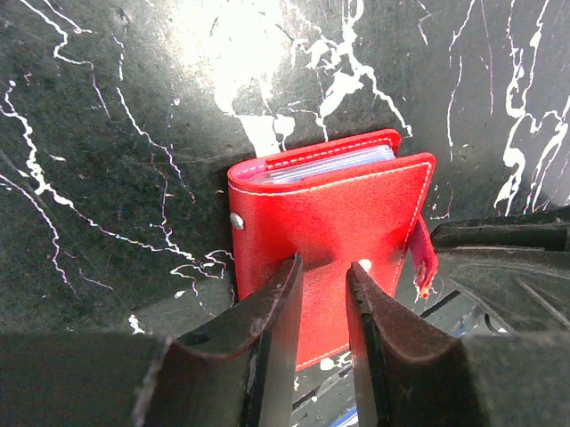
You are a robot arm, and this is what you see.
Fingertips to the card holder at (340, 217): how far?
2 centimetres
